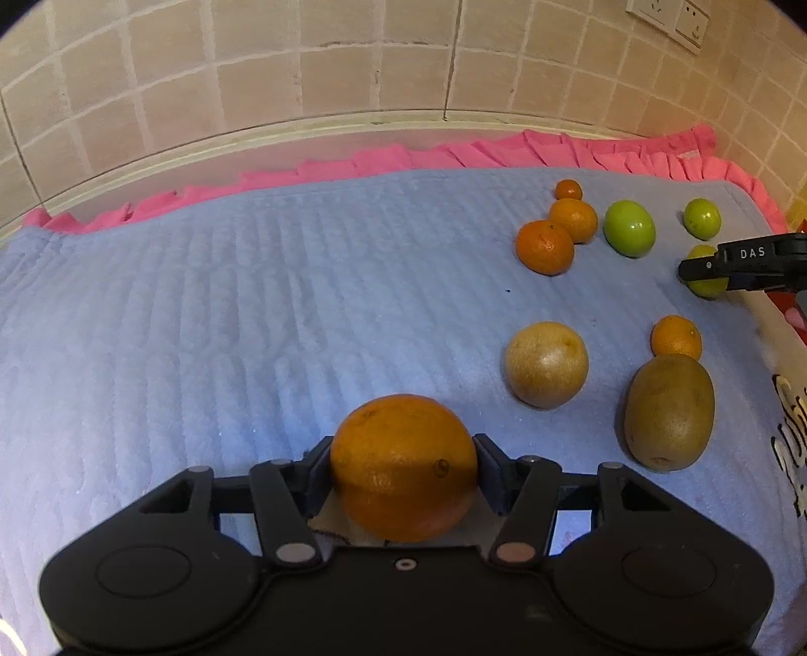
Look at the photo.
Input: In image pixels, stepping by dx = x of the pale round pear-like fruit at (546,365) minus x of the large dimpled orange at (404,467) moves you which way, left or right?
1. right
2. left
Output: 1.
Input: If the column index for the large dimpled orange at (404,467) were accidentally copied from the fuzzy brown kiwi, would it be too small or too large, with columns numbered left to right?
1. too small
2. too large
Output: 2.
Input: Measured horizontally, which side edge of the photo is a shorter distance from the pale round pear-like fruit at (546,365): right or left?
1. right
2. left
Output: 1.
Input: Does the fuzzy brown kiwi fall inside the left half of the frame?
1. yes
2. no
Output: 2.
